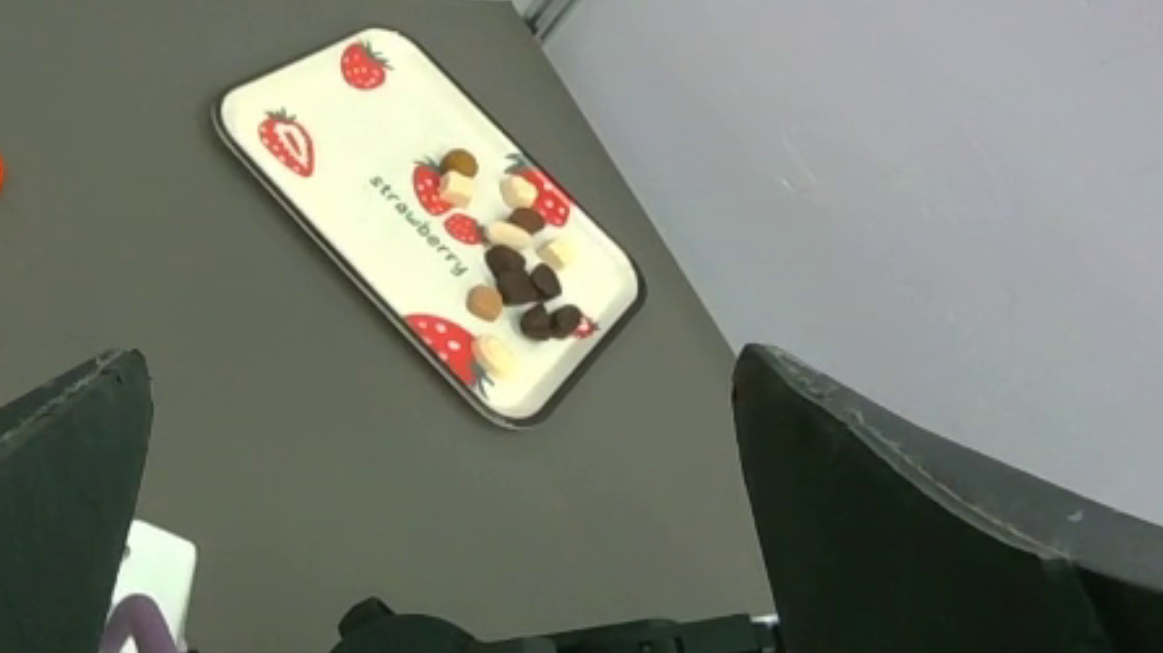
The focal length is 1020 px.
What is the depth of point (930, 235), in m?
0.851
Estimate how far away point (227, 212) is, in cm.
74.3
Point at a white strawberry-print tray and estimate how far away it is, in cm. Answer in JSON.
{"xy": [347, 128], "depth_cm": 85.7}
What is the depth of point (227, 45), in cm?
84.9
